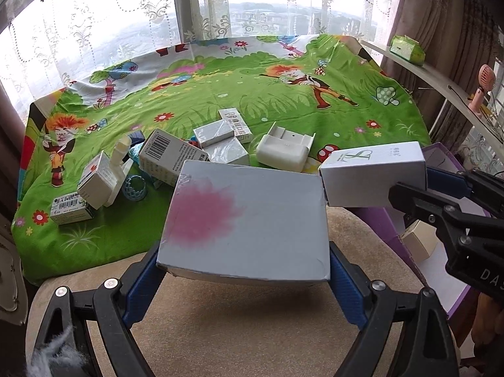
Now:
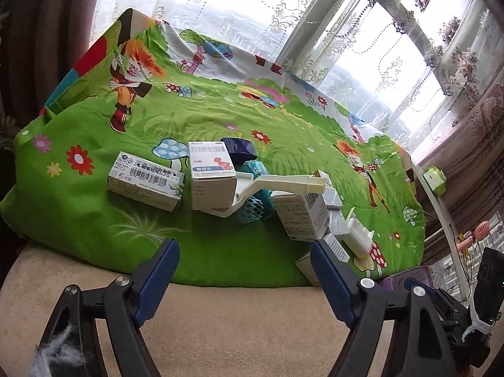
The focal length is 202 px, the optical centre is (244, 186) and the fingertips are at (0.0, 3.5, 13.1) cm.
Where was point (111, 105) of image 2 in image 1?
[49, 173]
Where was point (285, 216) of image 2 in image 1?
[158, 176]
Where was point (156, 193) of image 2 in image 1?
[73, 211]
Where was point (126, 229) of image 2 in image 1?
[69, 243]
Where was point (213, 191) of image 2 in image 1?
[91, 190]
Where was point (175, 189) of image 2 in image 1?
[82, 202]
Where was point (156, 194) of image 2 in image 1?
[73, 212]
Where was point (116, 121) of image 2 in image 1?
[55, 180]
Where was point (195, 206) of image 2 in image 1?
[95, 206]
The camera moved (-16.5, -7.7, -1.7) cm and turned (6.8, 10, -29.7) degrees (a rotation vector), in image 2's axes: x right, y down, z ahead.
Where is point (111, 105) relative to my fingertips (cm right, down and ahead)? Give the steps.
Match in image 1: (49, 173)
Lens distortion: too large to triangulate
Depth by eye ≈ 20.2 cm
Right of the camera ≈ -16.9 cm
Down from the camera ≈ -10.3 cm
From the fingertips = (right, down, depth) - fingertips = (-16.9, -10.3, 20.2) - (0.0, 3.5, 13.1) = (-16.9, -13.8, 7.1) cm
Between the fingers? no
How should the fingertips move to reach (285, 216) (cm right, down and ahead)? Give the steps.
Match in image 1: (158, 176)
Lens distortion: small
Corrected for the turn = (158, 176) rotated by (-6.8, -10, 29.7) degrees = (128, 145)
Disparity in x = 128 - 285 = -157 px
Pixels from centre = 128 - 244 = -116 px
Depth = (focal length · move right - pixels from centre · move ahead) / disparity = (202 · (-16.5) - (-116) · (-1.7)) / (-157) = (-3333 - 197.2) / (-157) = -3530.2 / (-157) = 22.5 cm
Right of the camera = (x - centre x) · depth / focal length = (285 - 244) · 22.5 / 202 = 4.6 cm
Down from the camera = (y - centre y) · depth / focal length = (216 - 186) · 22.5 / 202 = 3.3 cm
From the fingertips = (right, down, depth) - fingertips = (4.6, 3.3, 22.5) - (0.0, 3.5, 13.1) = (4.6, -0.2, 9.4) cm
Between the fingers? no
